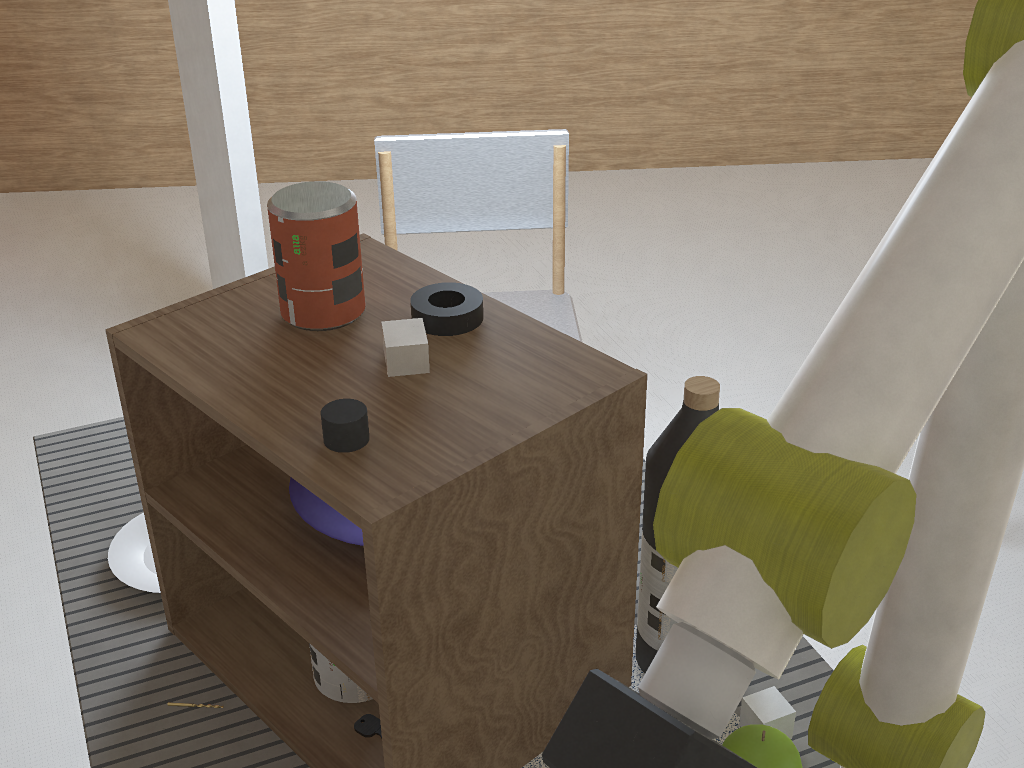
1. would the roll of tape at 448,308 be more than 10 centimeters across
1) Yes
2) No
2
2. Checking: how far is the block at 405,347 from my camera right now?
1) 50.3 centimeters
2) 99.4 centimeters
2
3. Looking at the block at 405,347, how wide is it?
1) 2.1 centimeters
2) 1.3 centimeters
3) 3.4 centimeters
3
4. What depth would a depth sensor at the camera report for the roll of tape at 448,308?
1) 106.3 centimeters
2) 52.4 centimeters
1
5. Where along the depth axis is the cube at 768,711, counting from the camera?
1) 576.0 centimeters
2) 192.3 centimeters
3) 111.1 centimeters
4) 332.8 centimeters
3
